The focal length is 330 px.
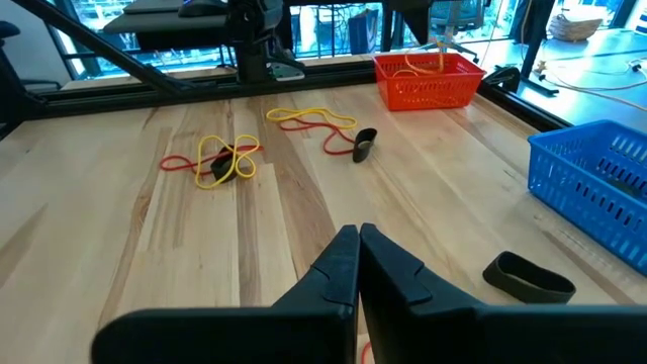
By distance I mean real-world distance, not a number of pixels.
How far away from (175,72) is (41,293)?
516 mm

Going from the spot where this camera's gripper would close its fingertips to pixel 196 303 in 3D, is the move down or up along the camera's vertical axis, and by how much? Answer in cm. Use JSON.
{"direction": "down", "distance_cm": 7.1}

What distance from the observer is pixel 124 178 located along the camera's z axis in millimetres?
373

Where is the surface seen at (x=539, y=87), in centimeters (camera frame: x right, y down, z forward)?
(176.9, -80.9, 275.0)

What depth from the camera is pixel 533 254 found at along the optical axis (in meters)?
0.27

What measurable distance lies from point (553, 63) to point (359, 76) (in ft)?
11.88

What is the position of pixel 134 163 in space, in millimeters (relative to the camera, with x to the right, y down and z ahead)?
(-239, -24, 399)

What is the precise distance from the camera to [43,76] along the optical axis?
8.446ft

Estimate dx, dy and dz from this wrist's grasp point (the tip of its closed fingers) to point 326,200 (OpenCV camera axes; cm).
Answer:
(-1.4, -0.1, 22.7)

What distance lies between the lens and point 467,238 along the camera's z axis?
29.0 cm

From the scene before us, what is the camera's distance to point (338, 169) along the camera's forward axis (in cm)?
38.0

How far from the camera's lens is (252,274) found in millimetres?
262

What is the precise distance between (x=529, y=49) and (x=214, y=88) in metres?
3.22

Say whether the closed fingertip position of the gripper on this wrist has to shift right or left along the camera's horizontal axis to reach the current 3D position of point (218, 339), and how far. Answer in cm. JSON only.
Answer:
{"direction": "left", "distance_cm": 2.2}

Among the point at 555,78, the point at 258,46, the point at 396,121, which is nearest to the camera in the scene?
the point at 396,121

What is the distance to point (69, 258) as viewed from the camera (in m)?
0.28

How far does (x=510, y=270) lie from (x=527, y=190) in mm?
132

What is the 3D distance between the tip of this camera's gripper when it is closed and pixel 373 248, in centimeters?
2.5

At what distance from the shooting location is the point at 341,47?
3.28m

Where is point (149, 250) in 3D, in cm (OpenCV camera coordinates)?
(-15.8, 5.9, 28.5)

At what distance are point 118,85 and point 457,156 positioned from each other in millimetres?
565

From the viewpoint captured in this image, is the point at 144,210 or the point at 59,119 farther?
the point at 59,119

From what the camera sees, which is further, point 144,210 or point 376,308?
point 144,210

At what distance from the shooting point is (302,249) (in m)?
0.28

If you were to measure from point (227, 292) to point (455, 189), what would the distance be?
0.24 meters

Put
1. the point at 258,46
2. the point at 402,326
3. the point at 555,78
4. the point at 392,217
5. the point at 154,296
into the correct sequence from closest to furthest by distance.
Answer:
1. the point at 402,326
2. the point at 154,296
3. the point at 392,217
4. the point at 258,46
5. the point at 555,78

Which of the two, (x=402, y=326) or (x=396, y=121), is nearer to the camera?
(x=402, y=326)
